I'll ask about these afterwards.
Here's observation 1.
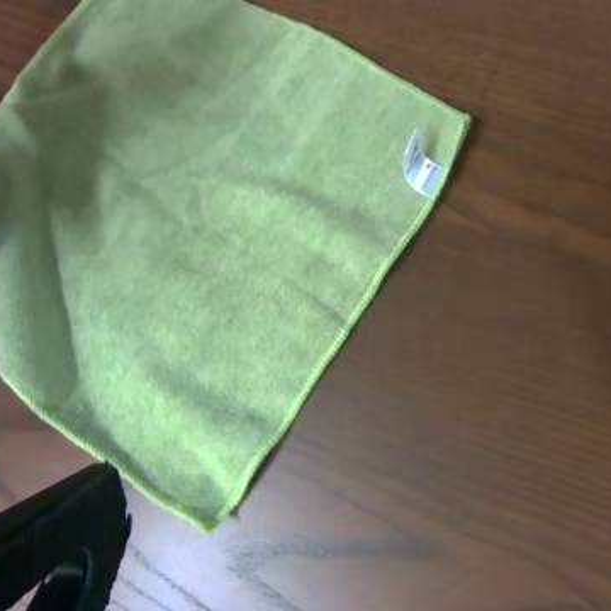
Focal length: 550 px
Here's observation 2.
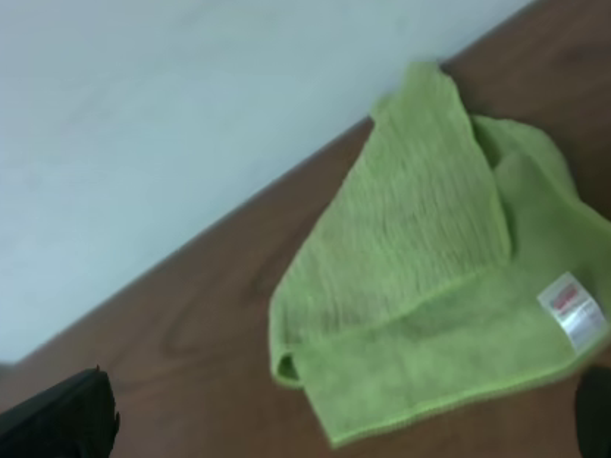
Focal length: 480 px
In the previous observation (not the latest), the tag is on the right.
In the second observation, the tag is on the right.
